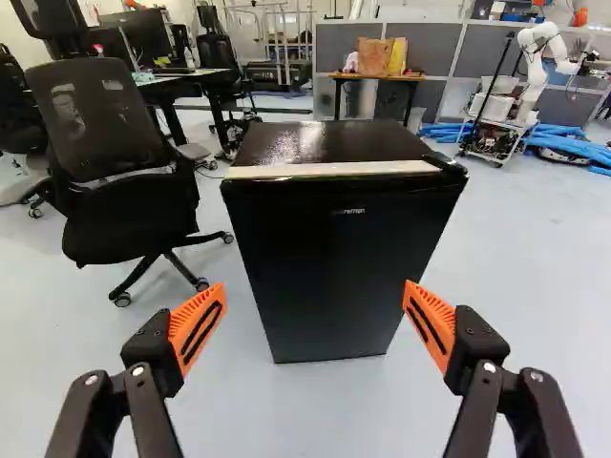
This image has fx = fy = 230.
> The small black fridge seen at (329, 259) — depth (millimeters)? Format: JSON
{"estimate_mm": 528}
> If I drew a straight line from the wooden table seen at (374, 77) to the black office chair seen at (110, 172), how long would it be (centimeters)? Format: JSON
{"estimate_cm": 250.0}
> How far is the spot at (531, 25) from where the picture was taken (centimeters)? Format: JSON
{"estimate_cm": 218.5}
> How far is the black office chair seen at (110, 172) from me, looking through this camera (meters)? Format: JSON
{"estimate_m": 0.911}
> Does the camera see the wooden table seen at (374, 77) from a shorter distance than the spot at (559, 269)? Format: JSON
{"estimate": false}
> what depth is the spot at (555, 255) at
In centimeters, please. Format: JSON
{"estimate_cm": 135.3}
